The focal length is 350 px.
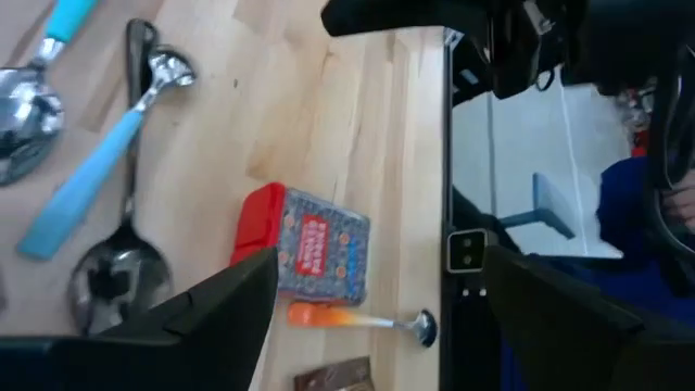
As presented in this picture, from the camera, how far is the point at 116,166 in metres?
0.198

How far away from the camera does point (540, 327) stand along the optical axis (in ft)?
0.262

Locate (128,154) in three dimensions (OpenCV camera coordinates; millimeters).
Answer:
(-129, -26, 203)

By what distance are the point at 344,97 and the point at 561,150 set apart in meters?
2.842

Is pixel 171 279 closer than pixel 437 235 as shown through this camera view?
Yes

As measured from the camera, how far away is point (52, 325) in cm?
16.6

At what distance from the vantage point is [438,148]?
1.408 feet

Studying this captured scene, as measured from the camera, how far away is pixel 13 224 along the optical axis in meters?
0.165

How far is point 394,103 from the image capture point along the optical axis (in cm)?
39.0

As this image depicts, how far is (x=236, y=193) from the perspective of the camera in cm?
24.2

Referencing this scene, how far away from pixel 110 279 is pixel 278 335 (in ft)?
0.355

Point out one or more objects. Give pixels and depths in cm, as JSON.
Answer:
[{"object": "orange-handled spoon", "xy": [359, 319], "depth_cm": 27.3}]

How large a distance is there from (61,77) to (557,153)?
301.2 centimetres

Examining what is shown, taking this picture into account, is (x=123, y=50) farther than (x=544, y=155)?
No

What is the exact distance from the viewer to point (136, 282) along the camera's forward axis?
0.606 ft

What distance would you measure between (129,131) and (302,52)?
0.173 meters

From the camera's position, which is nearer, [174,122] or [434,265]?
[174,122]

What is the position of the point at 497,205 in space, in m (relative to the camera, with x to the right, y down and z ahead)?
(0.954, 0.045, 2.273)
